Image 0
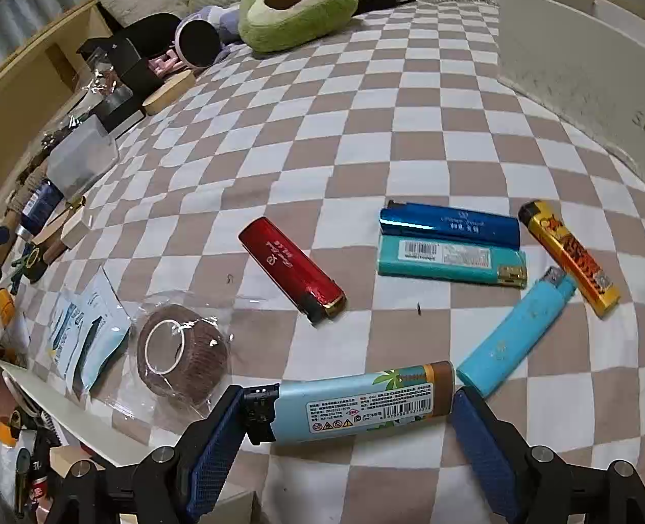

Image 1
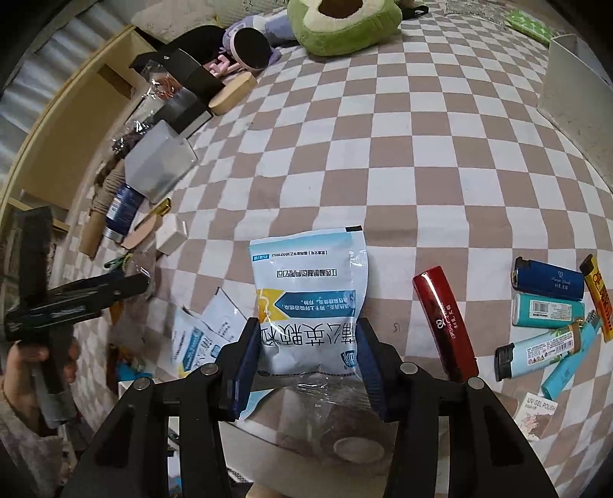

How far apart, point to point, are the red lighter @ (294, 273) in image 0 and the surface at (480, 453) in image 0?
Looks like 12.5 cm.
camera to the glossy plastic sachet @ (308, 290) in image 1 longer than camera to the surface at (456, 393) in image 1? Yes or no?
yes
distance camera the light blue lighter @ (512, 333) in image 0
It's about 12.2 cm away.
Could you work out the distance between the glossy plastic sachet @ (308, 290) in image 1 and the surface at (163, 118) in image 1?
Around 43.8 cm, point to point.
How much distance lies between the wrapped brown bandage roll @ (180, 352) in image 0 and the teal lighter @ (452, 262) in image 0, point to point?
They're about 14.2 cm apart.
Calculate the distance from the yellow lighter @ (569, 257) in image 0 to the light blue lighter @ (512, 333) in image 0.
Roughly 6.0 cm.
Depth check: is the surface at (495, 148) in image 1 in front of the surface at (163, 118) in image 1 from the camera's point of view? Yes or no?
yes
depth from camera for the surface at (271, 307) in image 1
Estimated at 11.0 cm.
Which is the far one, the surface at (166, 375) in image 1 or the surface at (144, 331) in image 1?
Farther: the surface at (144, 331) in image 1
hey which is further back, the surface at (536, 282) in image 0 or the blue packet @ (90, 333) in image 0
The blue packet @ (90, 333) in image 0, I'd say.
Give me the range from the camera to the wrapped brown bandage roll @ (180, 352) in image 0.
About 13.8 cm.
